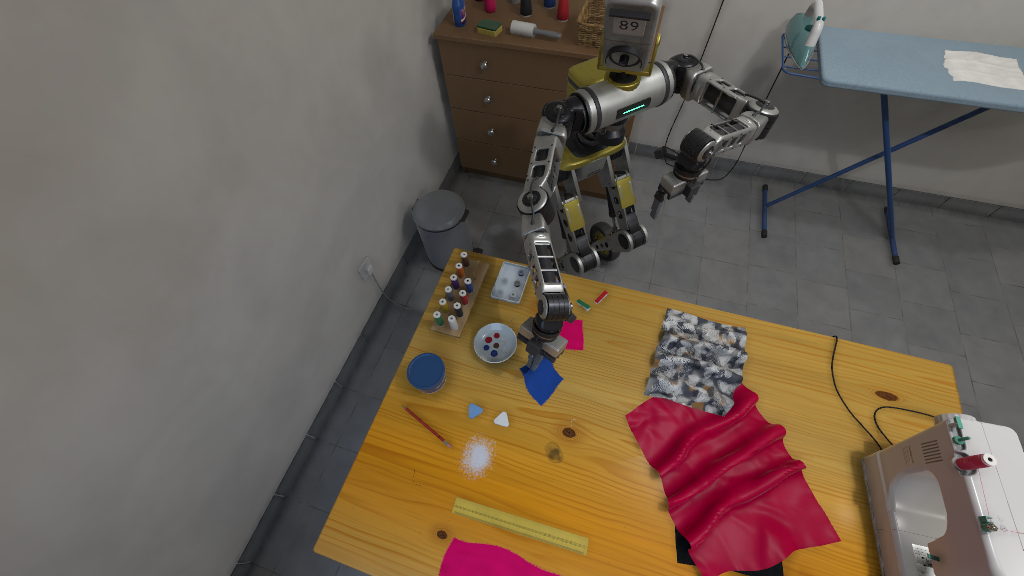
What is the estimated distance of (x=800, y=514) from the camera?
3.070 feet

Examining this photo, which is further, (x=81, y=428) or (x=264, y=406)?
(x=264, y=406)

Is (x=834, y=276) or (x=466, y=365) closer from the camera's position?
(x=466, y=365)

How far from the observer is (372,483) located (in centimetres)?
100.8

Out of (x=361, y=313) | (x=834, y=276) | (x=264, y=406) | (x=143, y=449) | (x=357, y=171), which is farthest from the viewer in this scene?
(x=834, y=276)

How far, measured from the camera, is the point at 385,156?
5.941 ft

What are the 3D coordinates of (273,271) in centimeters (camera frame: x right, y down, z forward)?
(-76.6, -5.3, 134.8)

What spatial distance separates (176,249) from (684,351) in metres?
1.321

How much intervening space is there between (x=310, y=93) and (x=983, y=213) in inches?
129.58

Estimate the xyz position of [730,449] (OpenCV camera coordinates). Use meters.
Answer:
(0.522, 0.386, 1.004)

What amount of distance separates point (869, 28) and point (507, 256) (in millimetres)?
1832

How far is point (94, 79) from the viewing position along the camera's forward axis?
795mm

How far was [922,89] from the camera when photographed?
147.4cm

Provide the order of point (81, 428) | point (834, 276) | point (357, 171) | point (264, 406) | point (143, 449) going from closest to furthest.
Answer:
point (81, 428) < point (143, 449) < point (264, 406) < point (357, 171) < point (834, 276)

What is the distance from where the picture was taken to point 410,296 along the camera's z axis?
2.157m

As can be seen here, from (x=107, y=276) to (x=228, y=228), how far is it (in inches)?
11.94

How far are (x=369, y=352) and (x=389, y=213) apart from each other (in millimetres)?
666

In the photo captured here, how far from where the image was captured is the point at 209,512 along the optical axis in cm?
133.3

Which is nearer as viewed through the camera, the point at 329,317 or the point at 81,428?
the point at 81,428

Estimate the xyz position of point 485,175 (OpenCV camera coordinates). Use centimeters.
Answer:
(-16.2, -68.9, 257.3)

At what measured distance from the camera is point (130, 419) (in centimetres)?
101.8

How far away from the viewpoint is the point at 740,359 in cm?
111.2

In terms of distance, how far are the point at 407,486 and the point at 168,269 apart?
0.781 meters
